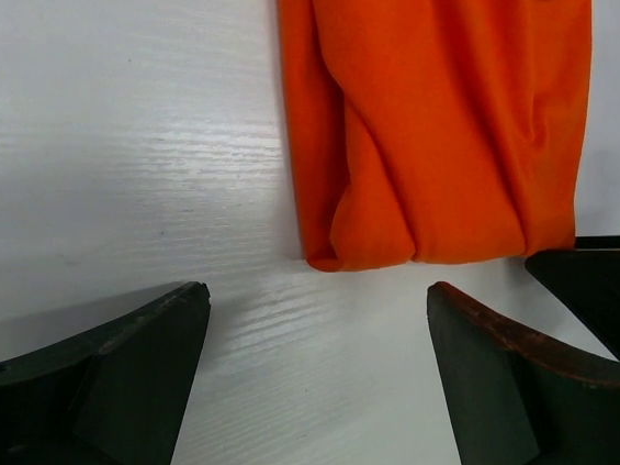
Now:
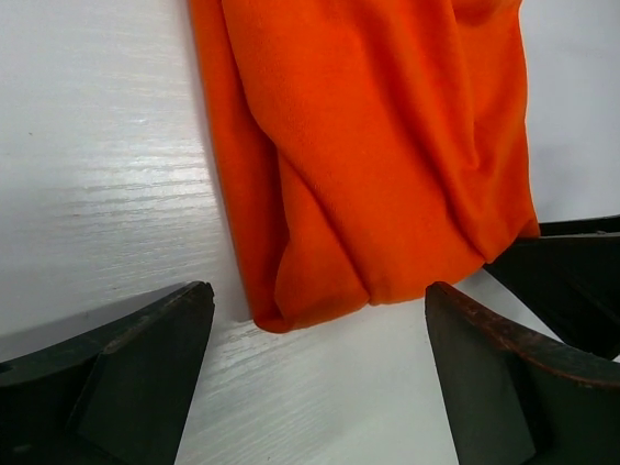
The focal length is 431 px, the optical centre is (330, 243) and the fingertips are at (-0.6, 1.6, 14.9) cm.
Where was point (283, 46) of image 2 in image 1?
out of view
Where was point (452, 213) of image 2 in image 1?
[504, 181]
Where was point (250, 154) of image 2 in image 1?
[318, 99]
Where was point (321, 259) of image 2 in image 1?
[377, 205]
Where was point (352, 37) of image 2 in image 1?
out of view
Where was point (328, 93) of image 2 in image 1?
[397, 49]
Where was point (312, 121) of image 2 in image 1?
[380, 73]
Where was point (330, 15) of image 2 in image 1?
out of view
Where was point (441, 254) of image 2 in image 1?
[488, 221]
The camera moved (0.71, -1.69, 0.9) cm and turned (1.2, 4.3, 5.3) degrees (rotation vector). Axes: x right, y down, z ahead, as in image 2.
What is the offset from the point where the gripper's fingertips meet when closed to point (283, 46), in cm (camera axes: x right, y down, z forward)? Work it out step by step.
Same point in image 1: out of view, so can't triangulate
Estimated depth ≈ 14.2 cm
Right of the camera = (x − centre x) × depth / focal length = (283 − 330) × 14.2 / 431 = -1.5 cm
Down from the camera = (y − centre y) × depth / focal length = (46 − 243) × 14.2 / 431 = -6.5 cm
Offset = (right, down, depth) − fingertips = (-1.5, -6.5, 14.2) − (-0.6, 1.6, 14.9) = (-0.9, -8.1, -0.7) cm
Between the fingers? no
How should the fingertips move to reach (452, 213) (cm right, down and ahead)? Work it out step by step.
Same point in image 1: (504, 181)
Lens distortion: small
Without the rotation = (504, 181) rotated by (-1.2, -4.3, -5.3) degrees = (461, 178)
Parallax in y = 178 − 213 = -35 px
Pixels from centre = 178 − 243 = -65 px
Depth = (focal length × move down − pixels from centre × move ahead) / parallax = (431 × (-1.69) − (-65) × 0.9) / (-35) = (-728.39 − (-58.5)) / (-35) = -669.89 / (-35) = 19.1 cm
Right of the camera = (x − centre x) × depth / focal length = (452 − 330) × 19.1 / 431 = 5.4 cm
Down from the camera = (y − centre y) × depth / focal length = (213 − 243) × 19.1 / 431 = -1.3 cm
Offset = (right, down, depth) − fingertips = (5.4, -1.3, 19.1) − (-0.6, 1.6, 14.9) = (6.0, -2.9, 4.2) cm
Between the fingers? no
